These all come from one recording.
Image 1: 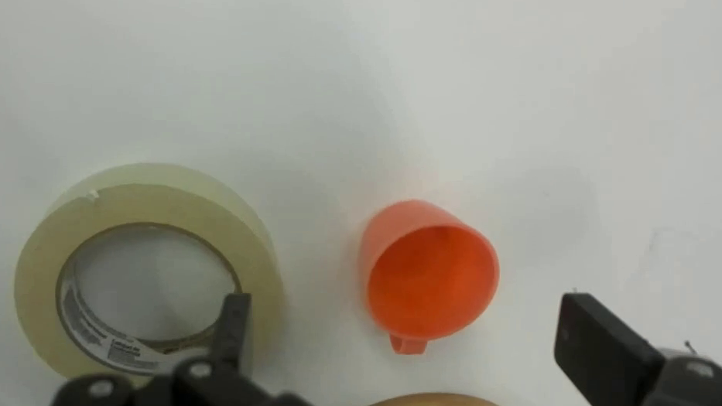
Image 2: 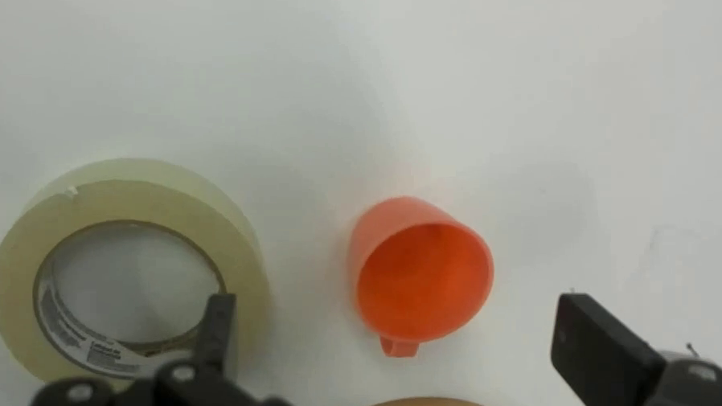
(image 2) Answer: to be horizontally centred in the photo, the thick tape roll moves right.
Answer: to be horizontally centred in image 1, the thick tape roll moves right.
